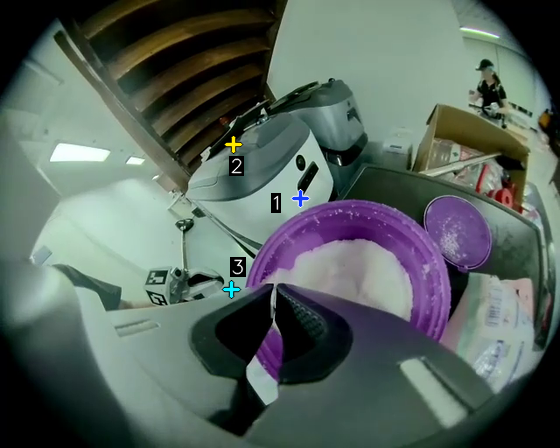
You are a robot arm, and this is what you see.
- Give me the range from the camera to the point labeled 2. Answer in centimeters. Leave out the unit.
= 37.3
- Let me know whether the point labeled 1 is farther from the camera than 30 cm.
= yes
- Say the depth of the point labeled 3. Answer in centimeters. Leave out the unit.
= 140.6
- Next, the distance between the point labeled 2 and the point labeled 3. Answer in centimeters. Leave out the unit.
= 151.6
